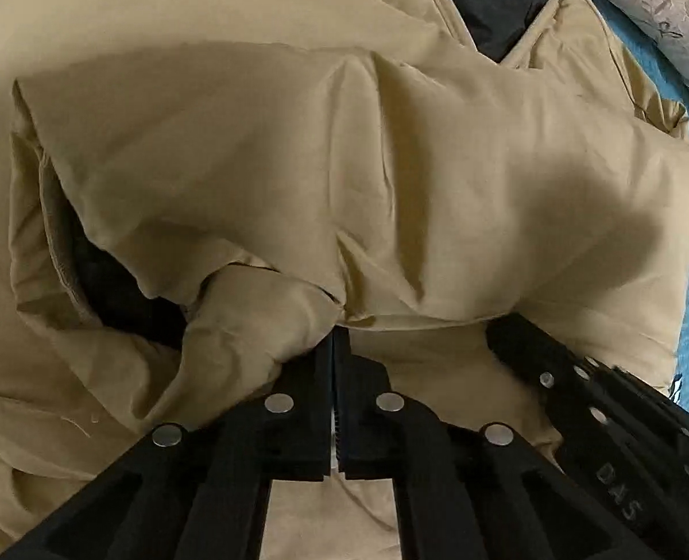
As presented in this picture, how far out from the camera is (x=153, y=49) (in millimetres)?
80

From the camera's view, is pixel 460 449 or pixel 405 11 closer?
pixel 460 449

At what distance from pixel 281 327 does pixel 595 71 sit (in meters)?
0.23

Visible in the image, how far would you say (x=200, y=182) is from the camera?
9.2cm

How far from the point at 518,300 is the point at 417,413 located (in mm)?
93

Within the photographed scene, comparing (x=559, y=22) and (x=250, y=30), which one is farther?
(x=559, y=22)

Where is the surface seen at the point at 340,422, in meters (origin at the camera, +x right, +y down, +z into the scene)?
(-0.001, 0.033, 0.078)

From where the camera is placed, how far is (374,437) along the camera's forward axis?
0.243 ft

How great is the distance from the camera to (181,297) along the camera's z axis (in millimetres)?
101

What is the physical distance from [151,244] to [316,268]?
0.05m

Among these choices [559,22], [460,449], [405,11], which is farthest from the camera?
[559,22]

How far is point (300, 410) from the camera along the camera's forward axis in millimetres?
80

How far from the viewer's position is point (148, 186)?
0.291 feet

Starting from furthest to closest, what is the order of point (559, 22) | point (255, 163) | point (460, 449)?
1. point (559, 22)
2. point (255, 163)
3. point (460, 449)

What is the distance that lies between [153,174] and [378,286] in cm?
8.0

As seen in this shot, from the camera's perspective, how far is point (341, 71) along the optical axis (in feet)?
0.31

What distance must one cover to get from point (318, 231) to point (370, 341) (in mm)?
49

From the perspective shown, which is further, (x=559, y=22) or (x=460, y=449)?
(x=559, y=22)

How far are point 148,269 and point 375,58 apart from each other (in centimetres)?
10.2

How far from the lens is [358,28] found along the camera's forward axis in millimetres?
106

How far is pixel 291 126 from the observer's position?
0.09m

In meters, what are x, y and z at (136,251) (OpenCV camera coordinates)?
(-0.063, -0.008, 0.094)

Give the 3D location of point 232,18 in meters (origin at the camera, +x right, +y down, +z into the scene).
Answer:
(-0.037, -0.086, 0.089)
